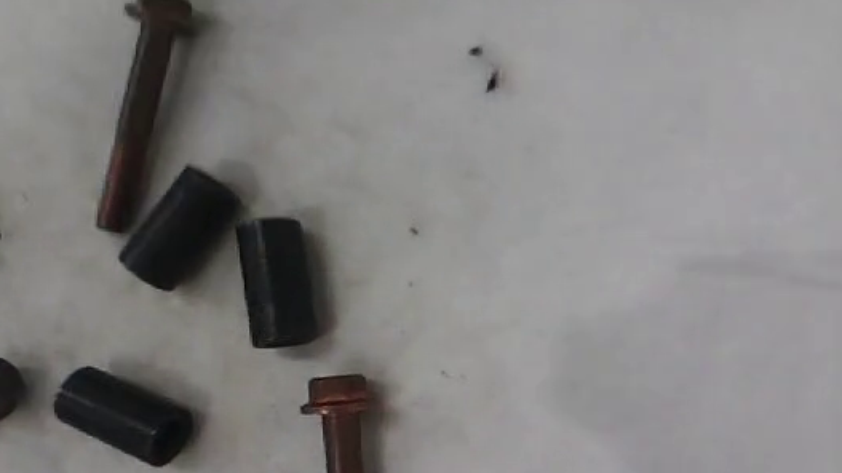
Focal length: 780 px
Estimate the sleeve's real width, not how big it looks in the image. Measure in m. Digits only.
0.019
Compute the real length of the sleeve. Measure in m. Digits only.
0.036
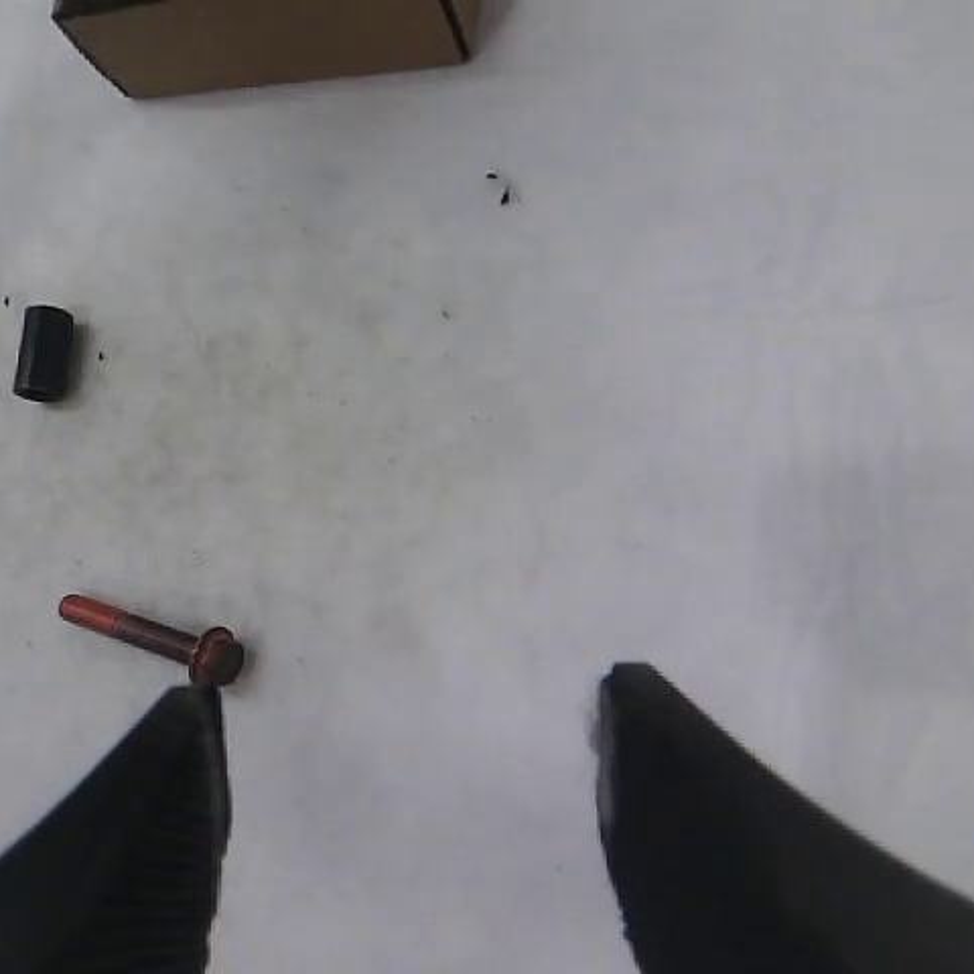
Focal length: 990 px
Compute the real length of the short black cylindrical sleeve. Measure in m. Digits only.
0.036
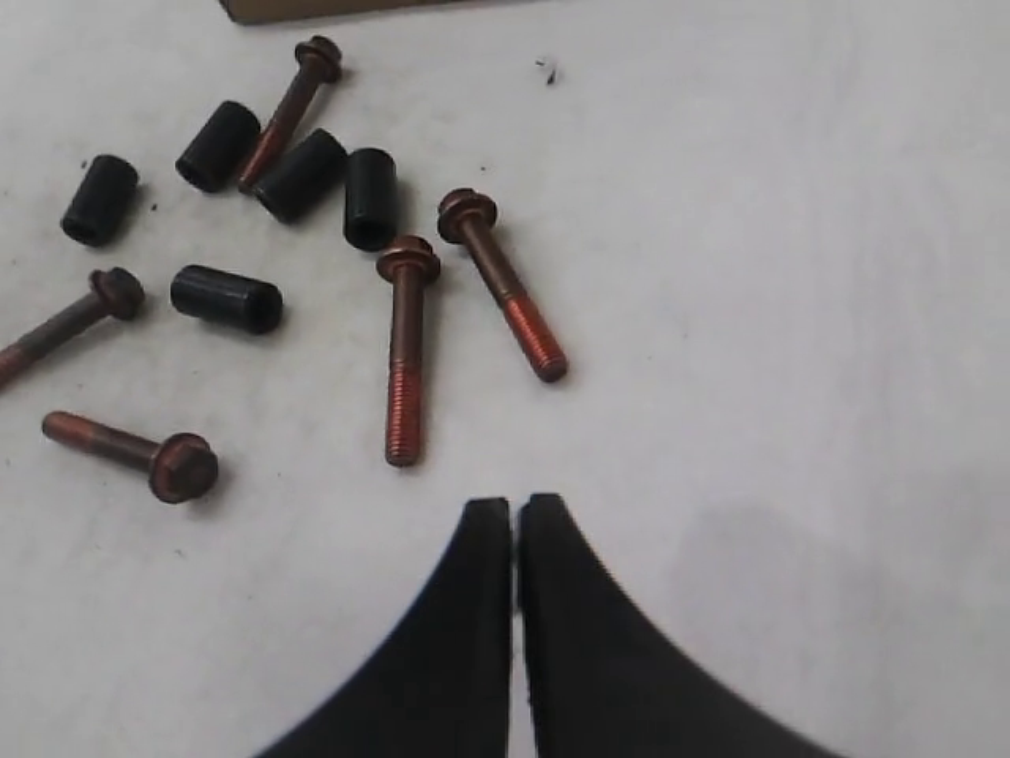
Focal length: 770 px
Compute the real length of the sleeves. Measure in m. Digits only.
0.038
